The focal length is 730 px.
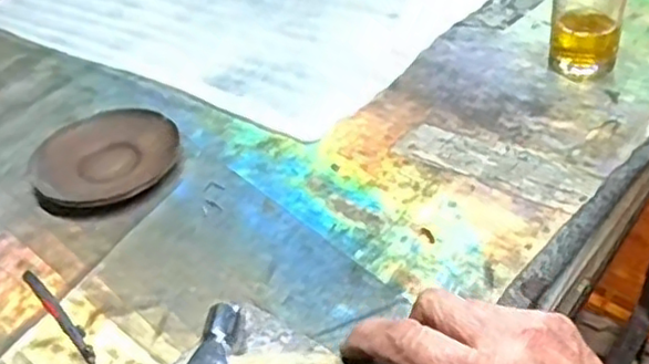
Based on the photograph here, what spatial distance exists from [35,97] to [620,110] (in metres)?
0.518

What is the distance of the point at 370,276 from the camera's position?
470 millimetres

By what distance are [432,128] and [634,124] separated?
15.5cm

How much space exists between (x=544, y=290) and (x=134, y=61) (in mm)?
459

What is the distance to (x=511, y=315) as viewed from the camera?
0.294 metres

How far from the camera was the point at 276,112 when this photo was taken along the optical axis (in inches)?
24.50

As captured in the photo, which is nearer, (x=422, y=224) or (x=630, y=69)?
(x=422, y=224)

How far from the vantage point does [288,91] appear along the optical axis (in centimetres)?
64.4

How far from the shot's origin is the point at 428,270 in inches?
18.42

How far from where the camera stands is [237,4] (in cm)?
78.3

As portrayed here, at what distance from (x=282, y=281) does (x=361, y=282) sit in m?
0.052

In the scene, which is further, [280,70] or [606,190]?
[280,70]

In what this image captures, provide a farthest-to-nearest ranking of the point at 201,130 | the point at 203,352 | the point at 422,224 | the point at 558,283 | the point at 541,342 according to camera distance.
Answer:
the point at 201,130 → the point at 422,224 → the point at 558,283 → the point at 203,352 → the point at 541,342

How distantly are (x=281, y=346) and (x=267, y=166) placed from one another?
0.227 meters

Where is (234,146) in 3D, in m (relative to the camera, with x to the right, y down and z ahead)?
(-0.073, -0.029, 0.592)

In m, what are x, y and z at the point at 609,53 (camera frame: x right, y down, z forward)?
(0.247, -0.111, 0.628)

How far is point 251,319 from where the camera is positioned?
0.376 m

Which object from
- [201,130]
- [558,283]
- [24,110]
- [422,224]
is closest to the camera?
[558,283]

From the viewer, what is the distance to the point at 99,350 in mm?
442

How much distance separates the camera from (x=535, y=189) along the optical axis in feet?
1.704

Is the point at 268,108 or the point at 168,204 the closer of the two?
the point at 168,204

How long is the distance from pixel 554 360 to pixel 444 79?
394 mm

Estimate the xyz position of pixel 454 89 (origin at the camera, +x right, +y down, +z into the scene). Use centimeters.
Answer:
(11.2, -8.0, 62.6)
